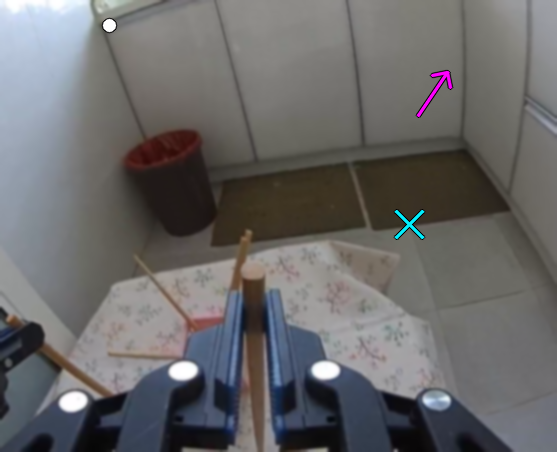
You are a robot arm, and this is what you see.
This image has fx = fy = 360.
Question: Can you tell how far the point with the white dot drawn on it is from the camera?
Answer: 96.1 cm

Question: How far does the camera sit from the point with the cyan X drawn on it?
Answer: 104.6 cm

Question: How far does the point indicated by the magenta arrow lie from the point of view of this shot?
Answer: 106.0 cm

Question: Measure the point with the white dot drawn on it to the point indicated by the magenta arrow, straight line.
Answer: 117.6 cm

